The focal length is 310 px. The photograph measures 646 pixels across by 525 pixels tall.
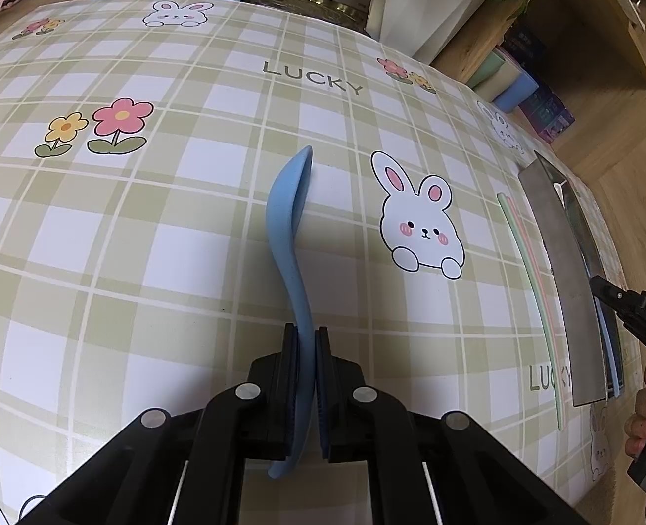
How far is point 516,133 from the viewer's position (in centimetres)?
40.0

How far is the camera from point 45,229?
0.102 metres

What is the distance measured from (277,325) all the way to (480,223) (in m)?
0.185

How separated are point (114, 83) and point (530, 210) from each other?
0.412 meters

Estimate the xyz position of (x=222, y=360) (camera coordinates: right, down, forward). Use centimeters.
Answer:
(-4.0, 4.0, 11.5)

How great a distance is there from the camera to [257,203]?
0.504 ft

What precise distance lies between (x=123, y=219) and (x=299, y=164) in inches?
3.52

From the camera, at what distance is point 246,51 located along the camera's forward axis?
0.216m

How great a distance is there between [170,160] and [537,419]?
30.4 centimetres

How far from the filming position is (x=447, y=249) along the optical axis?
0.636 feet

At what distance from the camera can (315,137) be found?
0.192 m

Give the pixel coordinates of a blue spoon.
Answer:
[290,220]

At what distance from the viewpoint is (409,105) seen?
0.882ft

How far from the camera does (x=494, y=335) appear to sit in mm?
180

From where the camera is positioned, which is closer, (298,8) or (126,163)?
(126,163)

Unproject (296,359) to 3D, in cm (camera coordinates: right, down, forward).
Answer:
(-0.9, 3.4, 10.2)

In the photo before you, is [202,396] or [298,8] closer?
[202,396]
